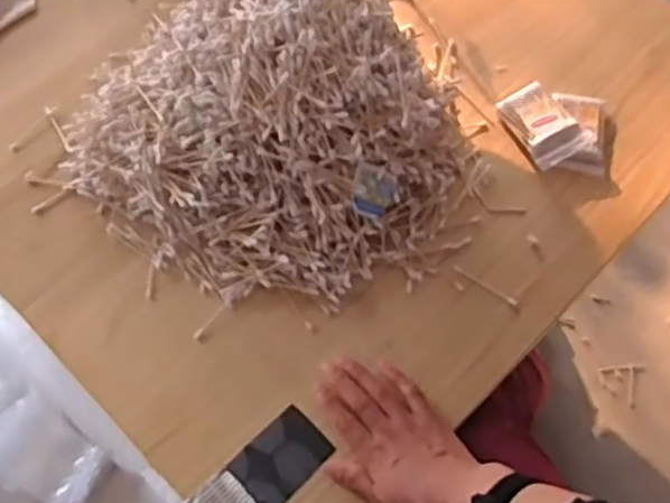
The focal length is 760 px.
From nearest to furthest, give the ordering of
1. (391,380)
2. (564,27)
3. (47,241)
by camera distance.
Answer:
(391,380) → (47,241) → (564,27)

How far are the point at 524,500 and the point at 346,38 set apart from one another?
1.506ft

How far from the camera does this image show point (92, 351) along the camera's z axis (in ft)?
2.474

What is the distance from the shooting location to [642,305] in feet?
4.378

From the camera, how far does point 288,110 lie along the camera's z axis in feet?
2.396

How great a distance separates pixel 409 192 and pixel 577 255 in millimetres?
184

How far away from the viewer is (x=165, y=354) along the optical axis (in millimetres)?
751

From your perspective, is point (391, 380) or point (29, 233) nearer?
point (391, 380)

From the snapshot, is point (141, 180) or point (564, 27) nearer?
point (141, 180)

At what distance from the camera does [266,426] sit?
71.6 centimetres

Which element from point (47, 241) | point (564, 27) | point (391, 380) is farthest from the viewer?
point (564, 27)

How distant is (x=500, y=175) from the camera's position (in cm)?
82.9

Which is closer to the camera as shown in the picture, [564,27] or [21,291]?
[21,291]

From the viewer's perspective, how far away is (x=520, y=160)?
32.78 inches

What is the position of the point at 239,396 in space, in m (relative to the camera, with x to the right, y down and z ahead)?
(-0.094, 0.141, 0.731)

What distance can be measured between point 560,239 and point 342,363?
0.265 m

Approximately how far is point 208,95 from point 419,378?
346mm

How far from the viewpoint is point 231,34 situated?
75.4cm

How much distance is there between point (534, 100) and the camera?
0.850 meters

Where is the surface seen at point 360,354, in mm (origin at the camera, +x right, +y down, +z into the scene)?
(23, 101, 743)

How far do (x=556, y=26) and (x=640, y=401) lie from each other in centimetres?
65.3

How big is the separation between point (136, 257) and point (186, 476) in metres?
0.238

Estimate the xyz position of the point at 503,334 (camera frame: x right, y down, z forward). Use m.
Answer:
(0.165, 0.082, 0.752)
